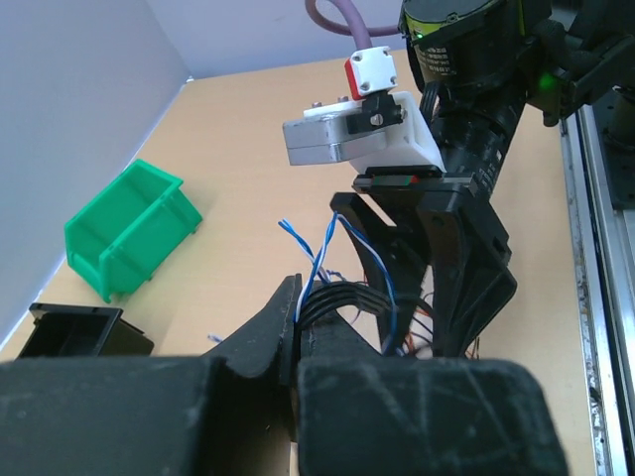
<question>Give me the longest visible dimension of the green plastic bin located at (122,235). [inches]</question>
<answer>7 in</answer>
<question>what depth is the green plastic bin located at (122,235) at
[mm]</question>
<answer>479 mm</answer>
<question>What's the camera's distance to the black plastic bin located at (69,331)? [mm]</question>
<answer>501 mm</answer>
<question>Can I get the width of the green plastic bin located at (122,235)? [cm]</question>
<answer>13 cm</answer>
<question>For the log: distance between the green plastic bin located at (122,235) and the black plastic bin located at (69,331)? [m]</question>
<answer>0.15 m</answer>
